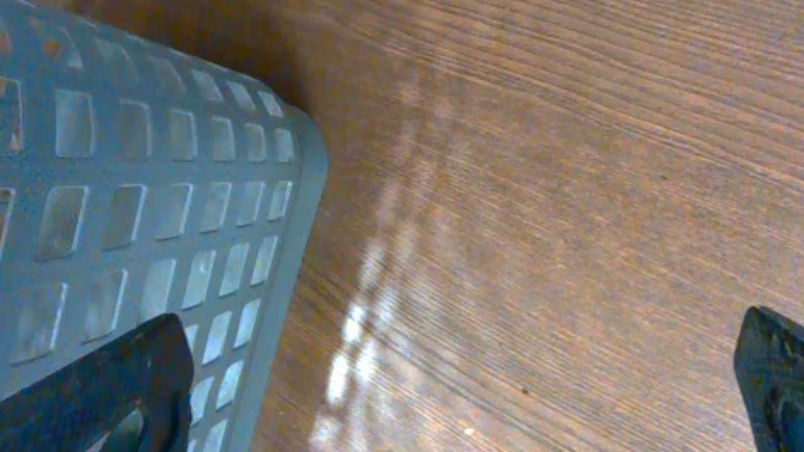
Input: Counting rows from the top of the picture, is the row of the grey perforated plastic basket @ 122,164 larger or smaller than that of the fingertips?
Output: The row number is smaller for the grey perforated plastic basket @ 122,164.
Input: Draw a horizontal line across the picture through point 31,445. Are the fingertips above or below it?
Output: In the picture, the fingertips are above point 31,445.
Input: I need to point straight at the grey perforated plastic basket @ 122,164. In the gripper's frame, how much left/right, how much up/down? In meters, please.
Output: Go 0.123 m to the left and 0.021 m down.
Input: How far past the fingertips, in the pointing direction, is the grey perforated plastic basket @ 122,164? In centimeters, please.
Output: Roughly 10.3 cm ahead of the tips.
